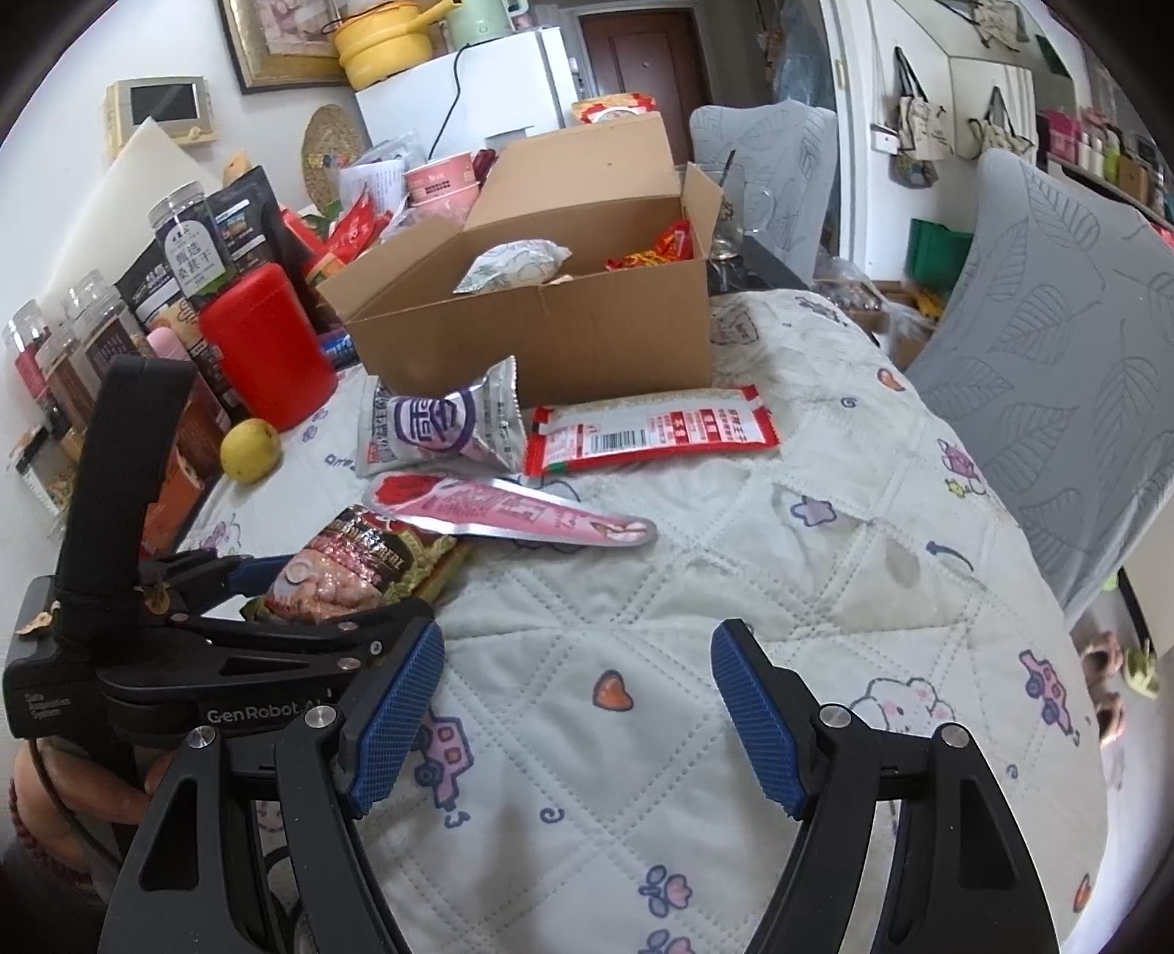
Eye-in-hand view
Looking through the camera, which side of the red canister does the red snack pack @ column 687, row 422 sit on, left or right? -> Right.
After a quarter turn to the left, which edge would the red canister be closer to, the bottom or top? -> Bottom.
